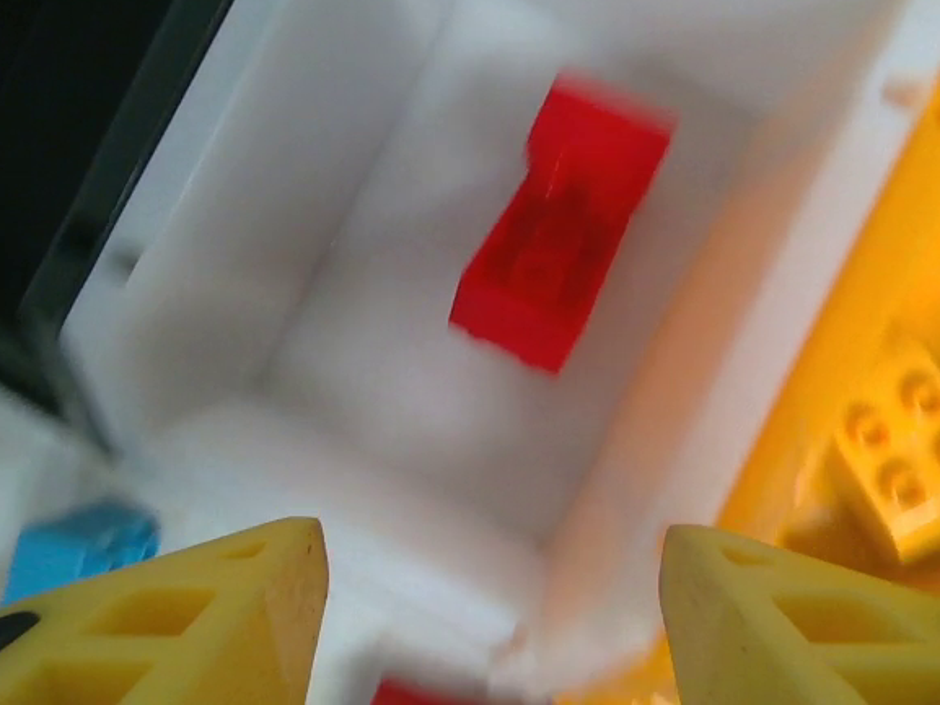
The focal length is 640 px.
How do I reposition the tool tip sideways and up or down so it's aimed at the white container at (305,135)?
=> 4.5cm to the left; 4.5cm up.
How do I reposition the tool tip sideways and up or down so it's aimed at the black container at (77,87)?
=> 13.3cm to the left; 5.0cm up.
How do I reposition the tool tip sideways and up or down so it's aimed at the blurred red lego at (557,223)?
=> 1.6cm to the right; 2.2cm up.
How do I reposition the tool tip sideways and up or down so it's aimed at the orange-yellow container at (851,315)?
=> 6.0cm to the right; 2.5cm up.
The yellow lego at (919,469): left or right of the hand?
=> Right.
